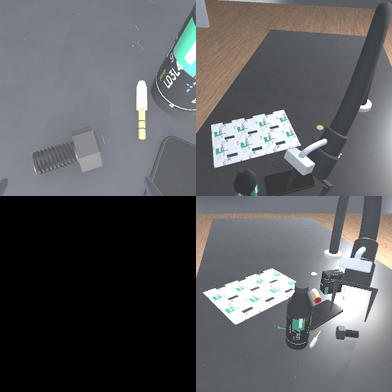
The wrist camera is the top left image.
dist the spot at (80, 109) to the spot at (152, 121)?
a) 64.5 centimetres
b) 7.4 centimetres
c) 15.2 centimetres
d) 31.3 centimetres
b
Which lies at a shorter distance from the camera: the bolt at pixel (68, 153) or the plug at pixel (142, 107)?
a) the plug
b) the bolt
b
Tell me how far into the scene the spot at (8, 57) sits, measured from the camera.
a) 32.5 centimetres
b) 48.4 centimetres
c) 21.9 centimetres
c
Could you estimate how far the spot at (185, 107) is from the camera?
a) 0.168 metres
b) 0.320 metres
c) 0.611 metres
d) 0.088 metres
a
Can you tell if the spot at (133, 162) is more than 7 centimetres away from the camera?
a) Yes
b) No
a
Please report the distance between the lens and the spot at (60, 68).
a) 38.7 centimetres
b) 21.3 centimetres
b
